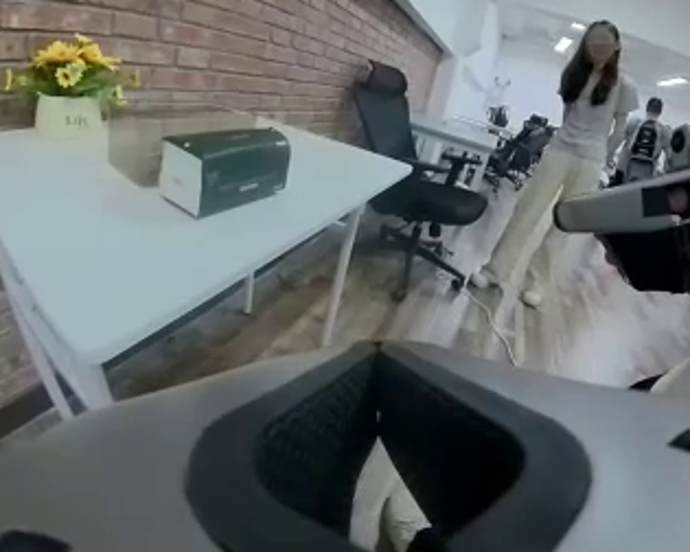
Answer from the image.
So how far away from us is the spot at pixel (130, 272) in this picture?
roughly 26.9 centimeters
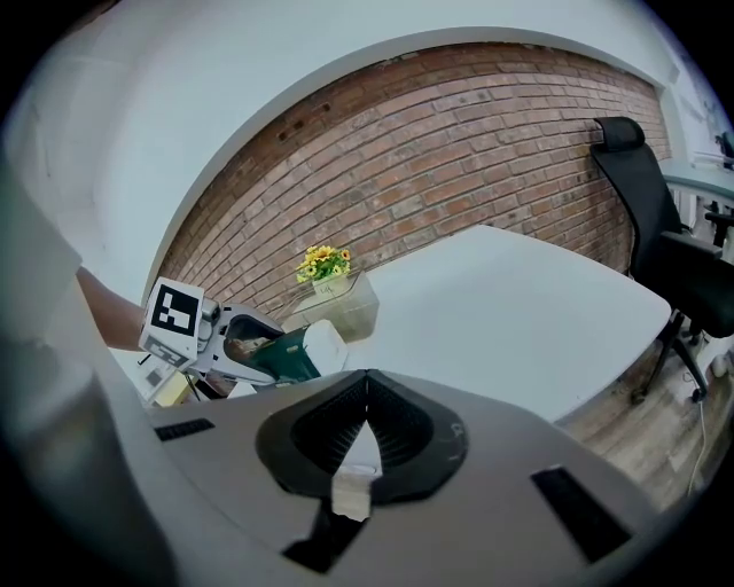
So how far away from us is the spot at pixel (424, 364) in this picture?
roughly 20.2 centimeters
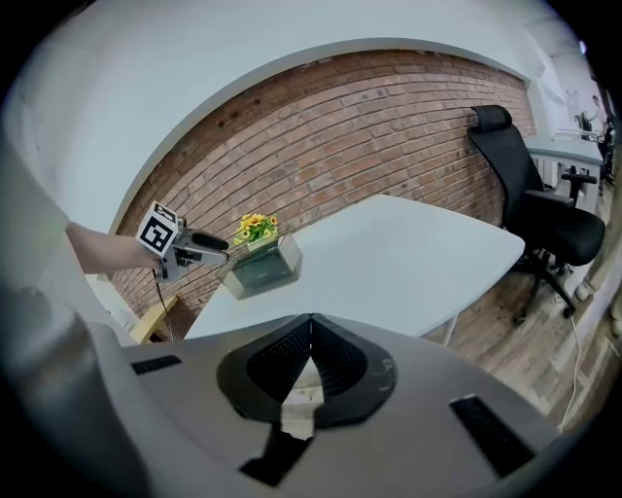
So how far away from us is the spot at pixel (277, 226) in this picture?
roughly 68.7 centimeters
